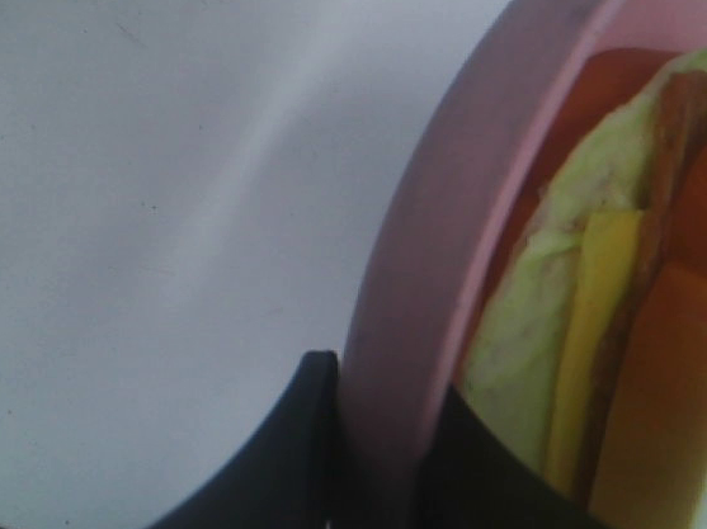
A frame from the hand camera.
- the round pink plate at x=463, y=182 depth (from camera) (centimetres): 8.2
- farther target (the sandwich at x=616, y=334, the point at x=338, y=244): point at x=338, y=244
- depth to the point at x=613, y=395 (centimetres): 12.1
- further back: the point at x=130, y=288 or the point at x=550, y=491: point at x=130, y=288
- sensor-to-point at x=499, y=471 distance (centimetres): 7.8
